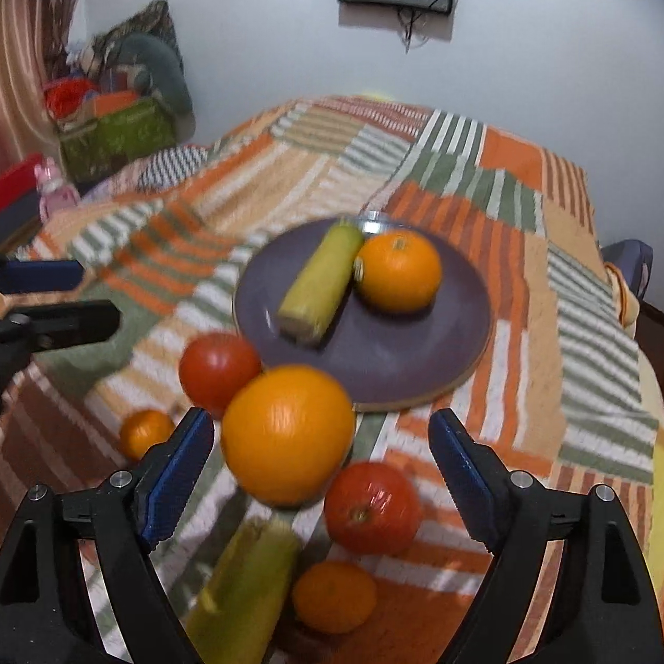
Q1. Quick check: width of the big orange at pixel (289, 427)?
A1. Around 5.4 cm

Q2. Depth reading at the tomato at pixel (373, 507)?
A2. Around 11.8 cm

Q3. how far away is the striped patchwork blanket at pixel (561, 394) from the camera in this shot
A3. Around 18.7 cm

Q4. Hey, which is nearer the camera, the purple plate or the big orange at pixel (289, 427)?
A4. The big orange

